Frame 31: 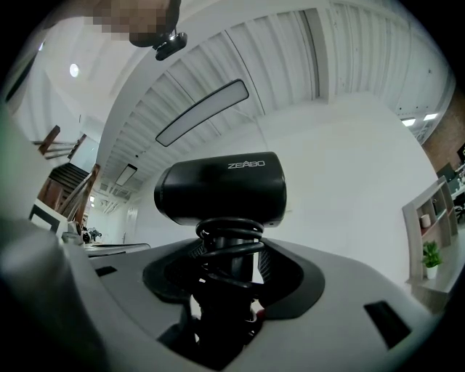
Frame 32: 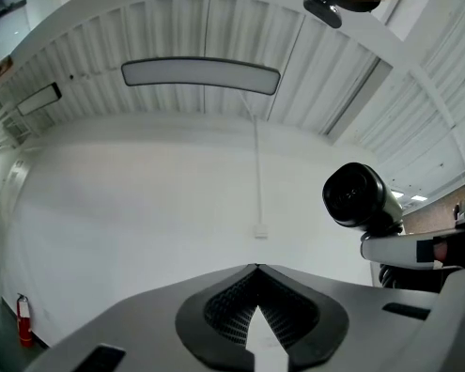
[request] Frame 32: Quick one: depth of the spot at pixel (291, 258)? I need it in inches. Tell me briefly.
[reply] Approximately 32.3 inches.
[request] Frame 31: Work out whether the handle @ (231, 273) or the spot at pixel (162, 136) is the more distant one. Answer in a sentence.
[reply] That's the spot at pixel (162, 136).
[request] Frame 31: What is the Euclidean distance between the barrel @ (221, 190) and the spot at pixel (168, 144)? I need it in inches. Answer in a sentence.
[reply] It comes to 59.9 inches.
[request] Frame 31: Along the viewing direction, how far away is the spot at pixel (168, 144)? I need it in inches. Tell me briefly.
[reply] 49.5 inches, roughly.
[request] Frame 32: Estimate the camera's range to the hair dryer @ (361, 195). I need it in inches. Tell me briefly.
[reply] 3.9 inches.
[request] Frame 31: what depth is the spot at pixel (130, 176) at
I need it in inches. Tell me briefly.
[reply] 70.7 inches or so.
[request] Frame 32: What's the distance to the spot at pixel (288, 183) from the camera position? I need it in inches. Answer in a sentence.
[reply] The camera is 44.3 inches from the spot at pixel (288, 183).
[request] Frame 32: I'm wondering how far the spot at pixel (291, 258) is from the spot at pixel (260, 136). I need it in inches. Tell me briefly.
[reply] Roughly 45.1 inches.
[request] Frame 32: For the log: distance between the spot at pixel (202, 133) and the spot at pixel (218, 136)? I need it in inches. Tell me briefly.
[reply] Around 6.1 inches, point to point.
